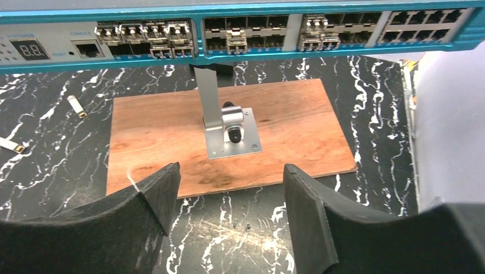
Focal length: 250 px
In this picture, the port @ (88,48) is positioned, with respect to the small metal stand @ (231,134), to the left.
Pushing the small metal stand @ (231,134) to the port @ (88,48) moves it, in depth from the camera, closer
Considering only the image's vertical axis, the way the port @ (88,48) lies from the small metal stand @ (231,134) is up.
